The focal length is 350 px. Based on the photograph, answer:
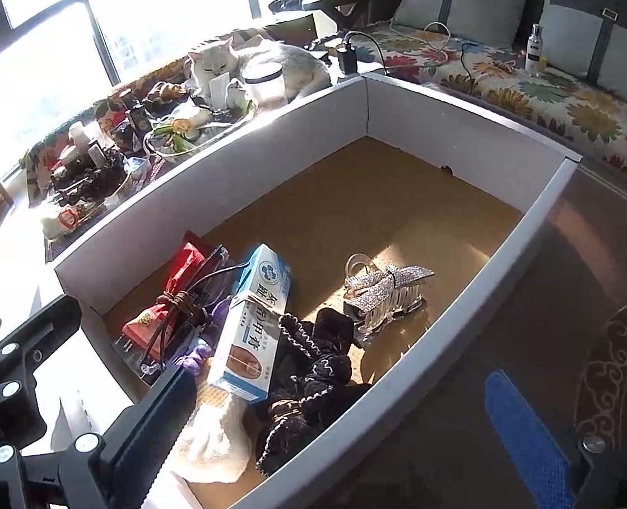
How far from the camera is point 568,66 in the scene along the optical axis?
0.793 metres

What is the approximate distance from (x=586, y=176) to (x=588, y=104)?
54.9cm

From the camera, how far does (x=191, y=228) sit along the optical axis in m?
0.392

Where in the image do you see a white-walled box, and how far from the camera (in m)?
[464, 293], 0.195 m

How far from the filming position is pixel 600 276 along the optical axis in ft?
0.924

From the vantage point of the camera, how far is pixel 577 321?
258 mm

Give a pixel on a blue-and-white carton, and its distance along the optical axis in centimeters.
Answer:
(254, 328), 26.3 centimeters

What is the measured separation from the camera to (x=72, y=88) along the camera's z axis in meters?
2.072

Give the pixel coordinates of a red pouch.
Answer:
[164,303]

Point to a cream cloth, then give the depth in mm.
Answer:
(214, 440), 216 mm

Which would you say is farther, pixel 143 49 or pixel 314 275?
pixel 143 49

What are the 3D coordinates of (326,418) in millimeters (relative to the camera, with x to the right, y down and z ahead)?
(8, 111, 215)

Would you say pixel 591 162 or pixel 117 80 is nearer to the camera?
pixel 591 162

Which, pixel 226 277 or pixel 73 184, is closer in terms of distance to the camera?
pixel 226 277

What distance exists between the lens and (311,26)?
1311 millimetres

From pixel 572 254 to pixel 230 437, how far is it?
38.8 cm

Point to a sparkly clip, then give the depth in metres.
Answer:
(388, 292), 0.259 metres

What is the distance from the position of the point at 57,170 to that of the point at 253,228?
2.246ft

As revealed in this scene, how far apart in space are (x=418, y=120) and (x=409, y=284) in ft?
0.797

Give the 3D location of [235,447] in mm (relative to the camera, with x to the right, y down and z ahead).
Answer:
(-59, 139, 218)

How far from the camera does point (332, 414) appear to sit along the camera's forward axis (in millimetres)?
217

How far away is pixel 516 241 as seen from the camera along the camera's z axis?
0.697 ft
